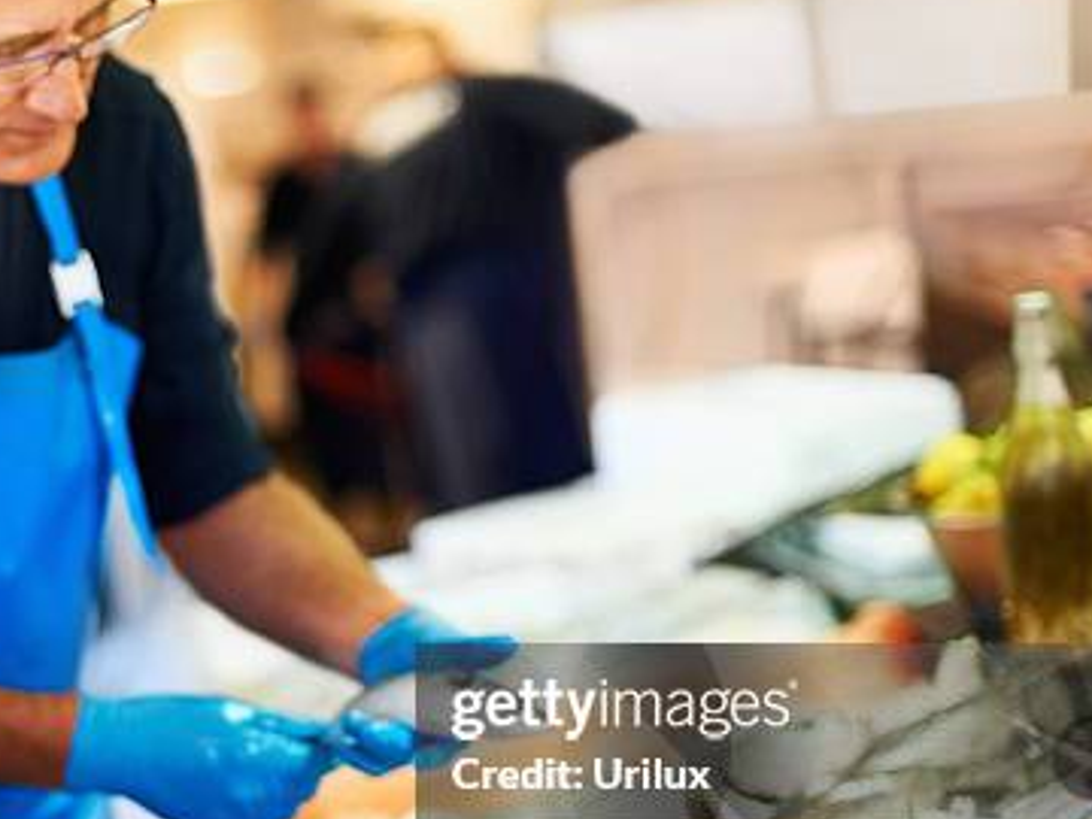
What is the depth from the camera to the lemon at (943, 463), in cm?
173.7
